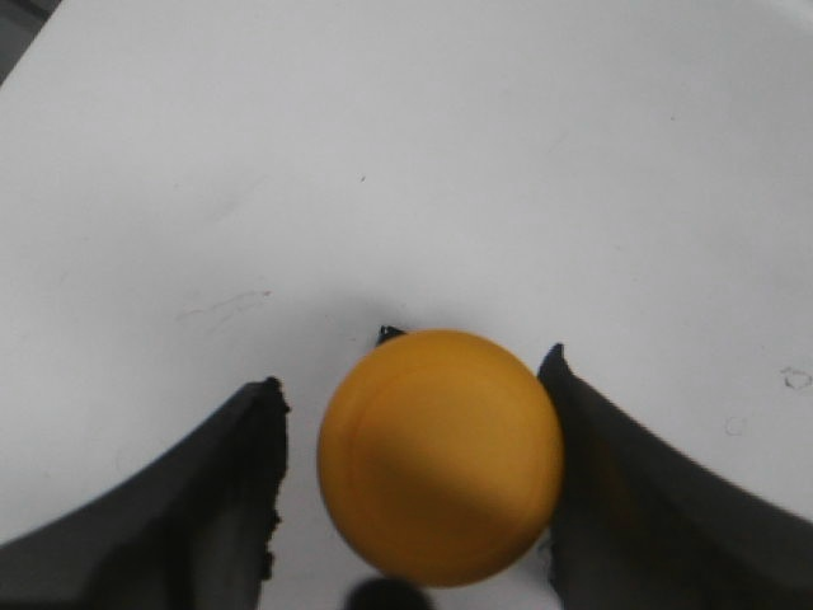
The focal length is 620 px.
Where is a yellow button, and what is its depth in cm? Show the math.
Pixel: (441, 450)
Endpoints: (440, 331), (440, 585)
Size in pixels = 585 - 331 = 254 px
Real size ≈ 3.8 cm
Depth = focal length · real size / size in pixels = 620 · 3.8 / 254 = 9.3 cm
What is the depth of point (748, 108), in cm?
19.1
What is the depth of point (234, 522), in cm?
9.5
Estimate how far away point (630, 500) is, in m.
0.083
